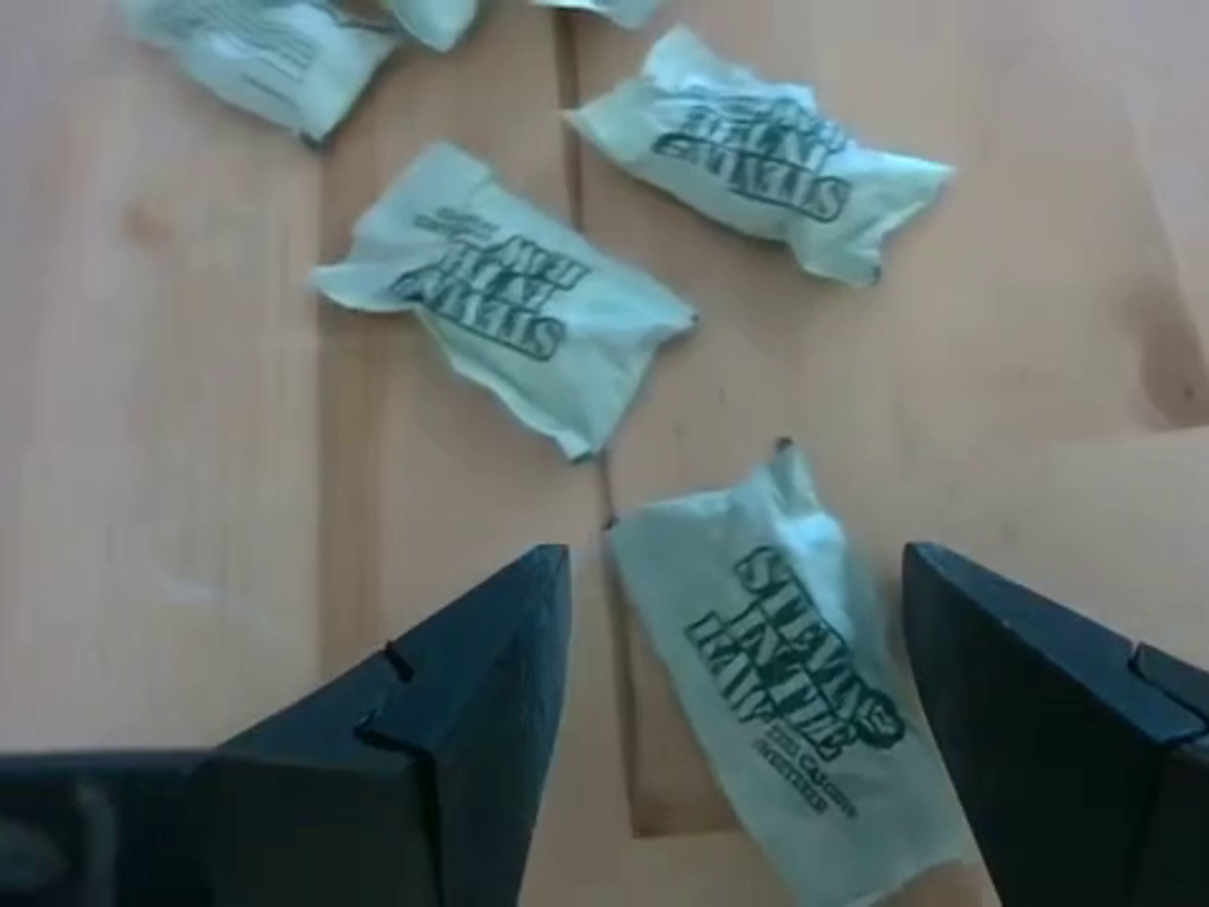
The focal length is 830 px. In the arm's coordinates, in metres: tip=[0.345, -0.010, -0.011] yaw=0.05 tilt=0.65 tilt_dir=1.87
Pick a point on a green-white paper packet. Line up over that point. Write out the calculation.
Green-white paper packet: pixel (716, 134)
Where the gripper would land: (753, 590)
Offset right in the image ≈ -0.004 m
Offset up in the image ≈ 0.067 m
Image right, in the arm's axes = (cos(yaw), sin(yaw)) = (cos(0.05), sin(0.05)) = (0.999, 0.050)
Image up, in the arm's axes = (-sin(yaw), cos(yaw)) = (-0.050, 0.999)
Move = offset right × image right + offset up × image up = -0.004 × (0.999, 0.050) + 0.067 × (-0.050, 0.999) = (-0.007, 0.067) m
New position = tip + move = (0.345, -0.010) + (-0.007, 0.067) = (0.338, 0.057) m
Distance to move = √((-0.007)² + 0.067²) = 0.067 m
Already lined up (within 0.02 m)? 0.067 ≥ 0.02, so no
